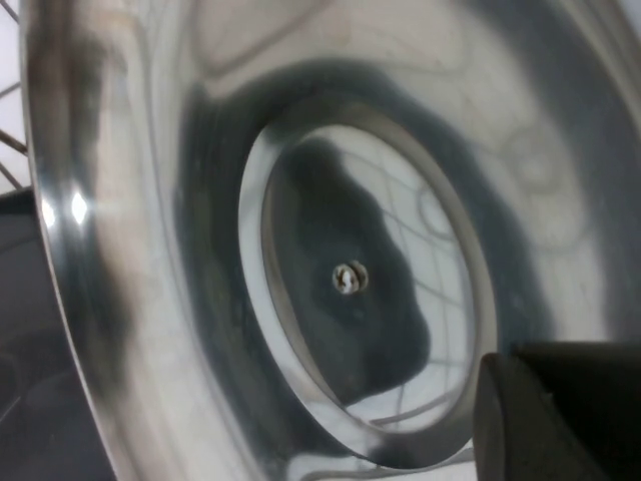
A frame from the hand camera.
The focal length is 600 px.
Depth of the point at x=519, y=429 from the viewer? Reply in plain English.
Answer: Close to 83mm.
Depth reading at the point at x=583, y=354? Reply in plain English.
Answer: I'd say 106mm.
Are the camera and the point at x=611, y=423 separated by more than 70mm?
Answer: Yes.
From the camera's point of view, how much farther is the point at x=26, y=366 than the point at x=575, y=394? Reply in plain English.
Answer: The point at x=26, y=366 is 185mm farther back.
camera to the point at x=71, y=454 distance pls
Reply in plain English.
Answer: 284mm or so.
What is the depth value of the point at x=40, y=394? Reply in plain English.
Answer: About 286mm from the camera.
